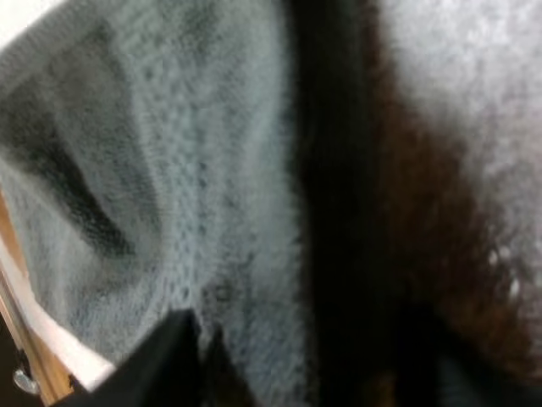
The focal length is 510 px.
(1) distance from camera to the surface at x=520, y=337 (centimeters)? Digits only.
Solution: 8.8
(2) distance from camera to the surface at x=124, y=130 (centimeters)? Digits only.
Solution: 13.9
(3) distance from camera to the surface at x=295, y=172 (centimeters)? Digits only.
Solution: 9.2
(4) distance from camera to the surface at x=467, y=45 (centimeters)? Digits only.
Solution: 8.1
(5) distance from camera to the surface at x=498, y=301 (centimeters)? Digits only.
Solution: 8.8
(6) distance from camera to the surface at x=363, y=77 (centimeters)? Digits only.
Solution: 9.0
